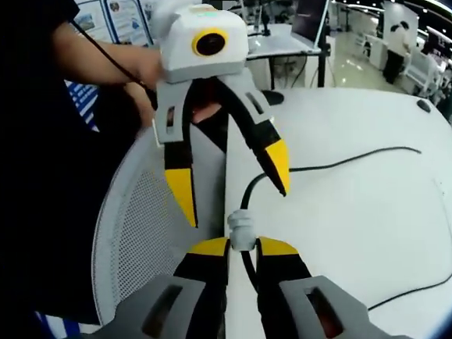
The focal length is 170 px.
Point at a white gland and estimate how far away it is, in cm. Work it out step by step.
Location: (241, 229)
Edge pixels: (230, 231), (254, 229)
Span in pixels = sqrt((254 - 230)^2 + (231 - 229)^2) = 24 px
Real span ≈ 1.7 cm
Distance = focal length * real span / span in pixels = 170 * 1.7 / 24 = 12.0 cm
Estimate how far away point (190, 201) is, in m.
0.123
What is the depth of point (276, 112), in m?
0.457
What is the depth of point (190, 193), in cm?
12.3
